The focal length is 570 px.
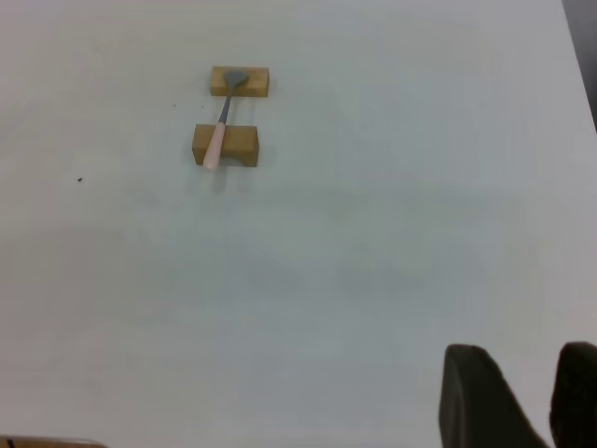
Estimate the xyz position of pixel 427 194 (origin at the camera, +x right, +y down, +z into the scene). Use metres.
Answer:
(0.131, -0.033, 0.555)

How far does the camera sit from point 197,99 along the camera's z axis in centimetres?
61.1

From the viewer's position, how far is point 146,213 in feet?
1.782

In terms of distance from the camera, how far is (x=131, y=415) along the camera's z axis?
17.89 inches

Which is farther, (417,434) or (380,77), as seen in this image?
(380,77)

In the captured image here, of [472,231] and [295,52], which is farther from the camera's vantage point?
[295,52]

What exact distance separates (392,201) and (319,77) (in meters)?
0.173

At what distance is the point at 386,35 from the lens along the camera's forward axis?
0.658 metres

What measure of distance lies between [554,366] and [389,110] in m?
0.296

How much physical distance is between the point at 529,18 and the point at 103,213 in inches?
20.90

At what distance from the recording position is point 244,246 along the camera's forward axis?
527mm

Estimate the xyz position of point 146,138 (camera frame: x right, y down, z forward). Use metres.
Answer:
(-0.151, -0.093, 0.585)

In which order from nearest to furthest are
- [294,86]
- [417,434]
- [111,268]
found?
[417,434] < [111,268] < [294,86]

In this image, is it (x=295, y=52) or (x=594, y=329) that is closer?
(x=594, y=329)

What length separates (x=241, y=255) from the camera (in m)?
0.523

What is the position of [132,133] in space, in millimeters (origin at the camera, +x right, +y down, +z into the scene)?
(-166, -98, 588)

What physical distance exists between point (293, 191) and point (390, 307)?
0.147 m

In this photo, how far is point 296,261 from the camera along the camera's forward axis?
52.0 cm

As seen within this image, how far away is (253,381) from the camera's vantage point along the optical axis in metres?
0.468

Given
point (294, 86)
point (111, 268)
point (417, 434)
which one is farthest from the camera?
point (294, 86)

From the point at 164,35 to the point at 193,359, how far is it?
383 mm

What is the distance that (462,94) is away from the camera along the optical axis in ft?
2.022

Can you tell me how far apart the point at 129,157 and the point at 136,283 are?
140 millimetres
